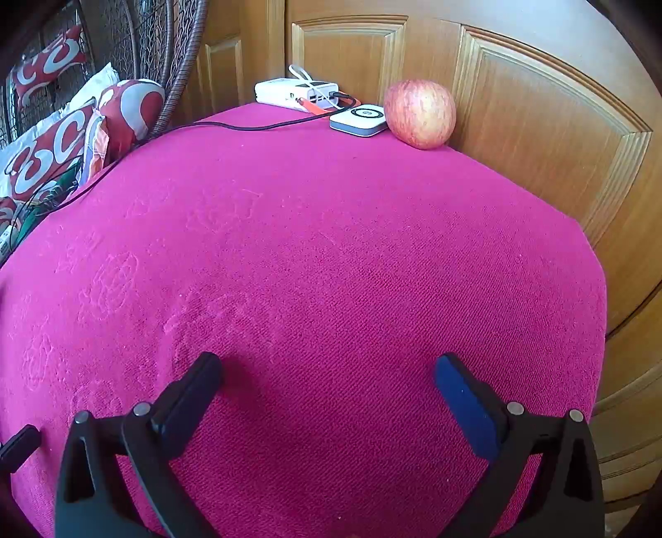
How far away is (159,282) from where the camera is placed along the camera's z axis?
0.139 m

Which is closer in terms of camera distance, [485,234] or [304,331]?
[304,331]

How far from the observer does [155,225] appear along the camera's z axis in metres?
0.171

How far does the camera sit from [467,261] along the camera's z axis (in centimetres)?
14.8

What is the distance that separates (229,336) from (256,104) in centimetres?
42.4

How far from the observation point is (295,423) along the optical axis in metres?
0.097

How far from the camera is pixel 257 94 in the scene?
358 mm

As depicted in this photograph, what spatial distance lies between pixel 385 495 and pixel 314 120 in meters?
0.374

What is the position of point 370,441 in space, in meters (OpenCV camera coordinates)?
(0.018, 0.069, 0.092)

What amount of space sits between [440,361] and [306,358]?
0.203 ft

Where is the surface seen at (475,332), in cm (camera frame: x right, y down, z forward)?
(8.0, 2.9, 12.0)

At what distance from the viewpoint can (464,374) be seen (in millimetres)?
86

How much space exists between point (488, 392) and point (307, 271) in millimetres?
110

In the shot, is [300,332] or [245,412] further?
[300,332]

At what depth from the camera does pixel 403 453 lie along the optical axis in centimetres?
8.8

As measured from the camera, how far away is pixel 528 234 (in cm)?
16.5

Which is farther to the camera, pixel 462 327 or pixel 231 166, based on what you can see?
pixel 231 166

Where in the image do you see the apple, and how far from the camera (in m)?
(420, 114), 0.202 m
